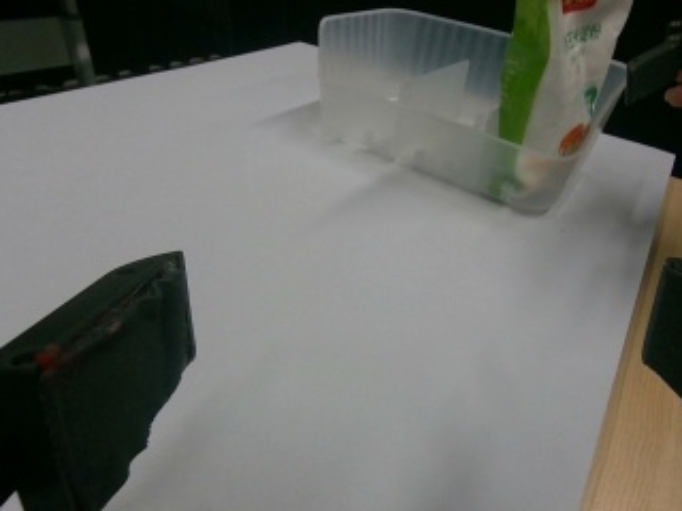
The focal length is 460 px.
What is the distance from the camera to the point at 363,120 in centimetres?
38.2

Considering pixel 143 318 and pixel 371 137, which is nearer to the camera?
pixel 143 318

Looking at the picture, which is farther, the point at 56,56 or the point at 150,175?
the point at 56,56

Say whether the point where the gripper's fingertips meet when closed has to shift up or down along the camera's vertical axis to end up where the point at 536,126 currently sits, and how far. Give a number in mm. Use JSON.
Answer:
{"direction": "up", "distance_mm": 99}

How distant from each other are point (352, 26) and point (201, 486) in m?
0.38

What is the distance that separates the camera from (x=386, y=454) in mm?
183

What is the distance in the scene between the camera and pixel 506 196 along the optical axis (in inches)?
13.34

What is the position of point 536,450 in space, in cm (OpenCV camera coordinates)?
(8.2, 8.2, 18.7)

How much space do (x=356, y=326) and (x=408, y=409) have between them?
0.173 ft

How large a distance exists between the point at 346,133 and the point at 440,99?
0.09 metres

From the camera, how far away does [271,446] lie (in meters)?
0.18

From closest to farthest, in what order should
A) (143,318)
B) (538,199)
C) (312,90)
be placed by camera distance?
1. (143,318)
2. (538,199)
3. (312,90)

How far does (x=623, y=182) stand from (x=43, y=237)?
1.454 ft

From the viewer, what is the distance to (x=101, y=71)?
222.8 centimetres

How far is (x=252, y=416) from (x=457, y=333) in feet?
0.36

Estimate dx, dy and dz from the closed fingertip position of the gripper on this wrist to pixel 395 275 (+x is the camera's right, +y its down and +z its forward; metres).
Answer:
(0.014, 0.004, 0.158)

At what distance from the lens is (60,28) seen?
5.171 ft

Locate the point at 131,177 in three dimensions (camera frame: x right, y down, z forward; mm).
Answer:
(-146, -55, 336)

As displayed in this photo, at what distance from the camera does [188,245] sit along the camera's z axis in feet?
0.92

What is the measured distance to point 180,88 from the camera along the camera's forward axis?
48.5 cm

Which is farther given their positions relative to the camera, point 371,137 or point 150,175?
point 371,137

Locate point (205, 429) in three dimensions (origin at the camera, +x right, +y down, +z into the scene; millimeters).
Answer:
(-53, 69, 187)

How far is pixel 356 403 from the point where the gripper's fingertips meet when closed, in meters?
0.10

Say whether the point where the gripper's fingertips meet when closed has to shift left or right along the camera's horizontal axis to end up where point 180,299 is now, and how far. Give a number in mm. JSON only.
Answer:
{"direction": "left", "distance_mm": 47}

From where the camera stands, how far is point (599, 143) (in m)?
0.47

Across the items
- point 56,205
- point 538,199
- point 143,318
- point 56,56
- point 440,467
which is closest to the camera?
point 143,318

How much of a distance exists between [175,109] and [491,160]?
0.952 feet
